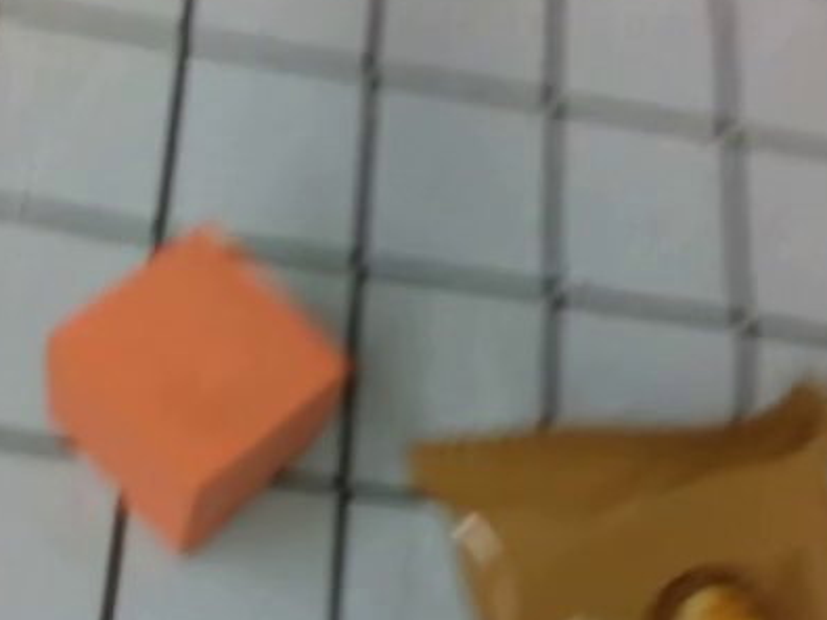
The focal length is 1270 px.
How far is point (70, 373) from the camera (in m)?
0.196
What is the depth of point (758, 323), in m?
0.254
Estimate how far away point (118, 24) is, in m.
0.252
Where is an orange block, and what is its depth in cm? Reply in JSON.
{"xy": [193, 382], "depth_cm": 19.6}
